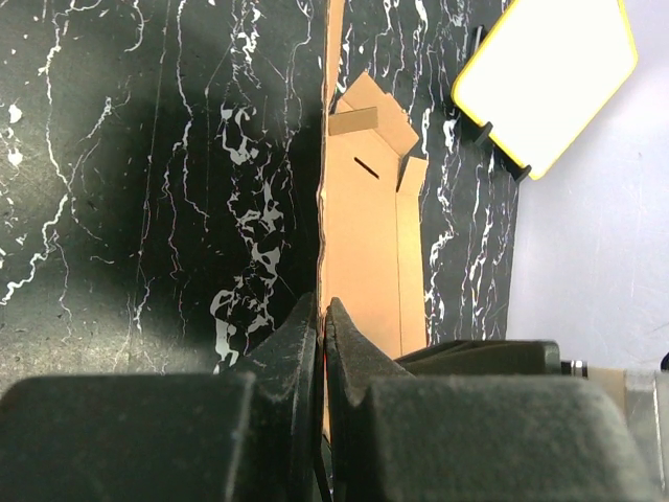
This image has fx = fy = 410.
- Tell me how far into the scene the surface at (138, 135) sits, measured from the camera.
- 249 millimetres
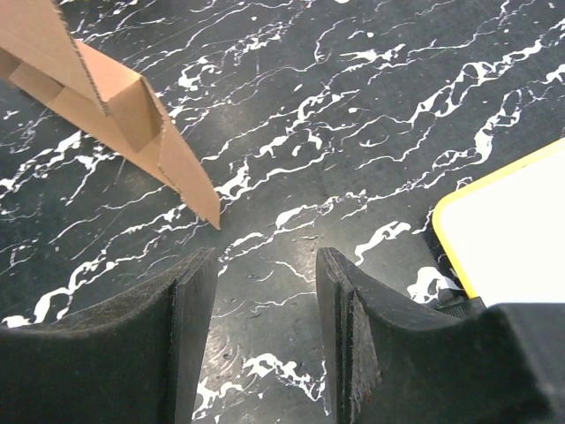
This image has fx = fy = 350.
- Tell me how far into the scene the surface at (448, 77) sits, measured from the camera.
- 334 millimetres
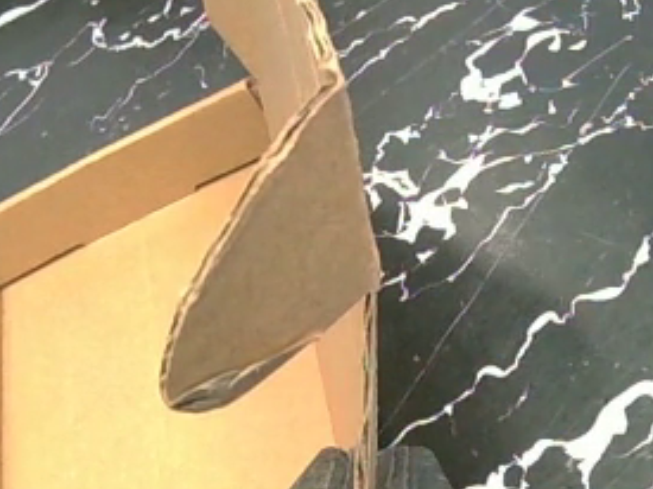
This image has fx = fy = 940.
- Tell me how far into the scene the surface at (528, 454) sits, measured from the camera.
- 258 millimetres
